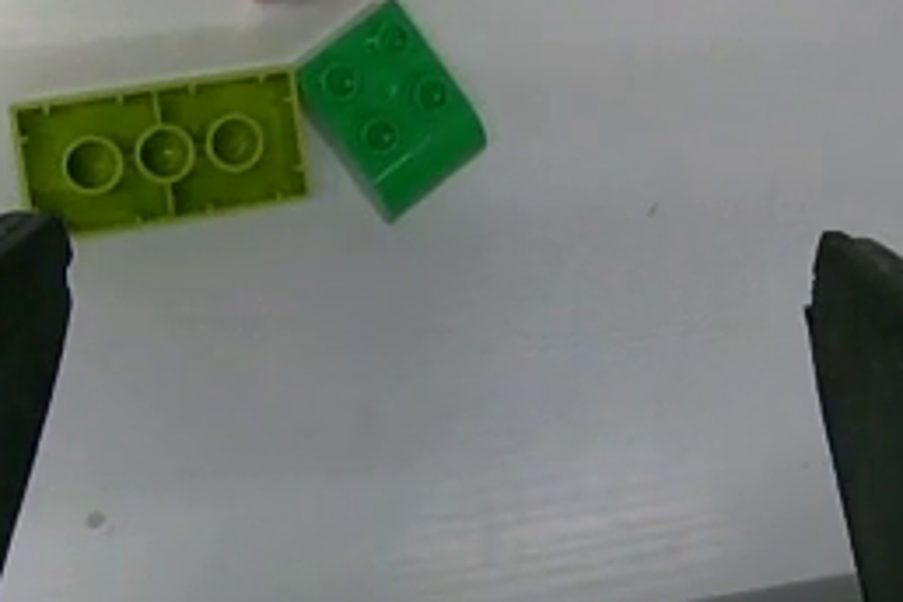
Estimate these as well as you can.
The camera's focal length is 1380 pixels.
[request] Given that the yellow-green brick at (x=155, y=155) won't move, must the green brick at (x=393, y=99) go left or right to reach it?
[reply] left
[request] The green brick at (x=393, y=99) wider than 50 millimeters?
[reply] no
